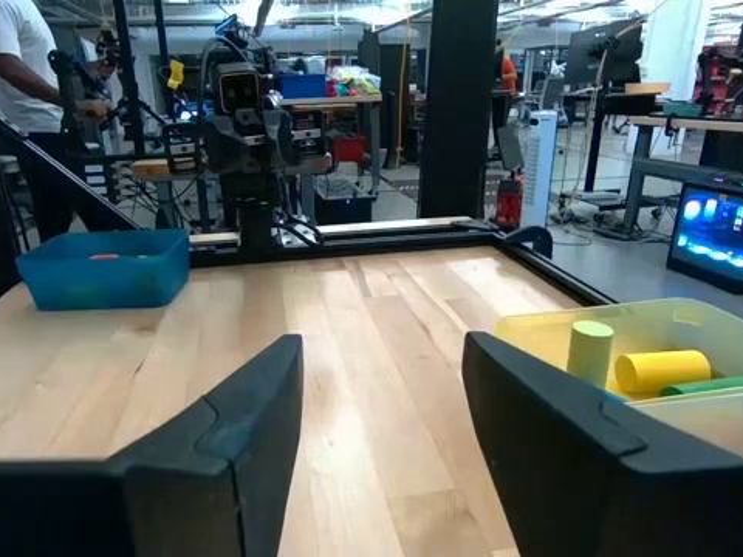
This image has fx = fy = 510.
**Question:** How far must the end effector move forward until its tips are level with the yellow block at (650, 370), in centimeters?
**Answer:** The yellow block at (650, 370): 25.3 centimeters.

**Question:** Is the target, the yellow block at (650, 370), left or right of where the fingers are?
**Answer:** I'm going with right.

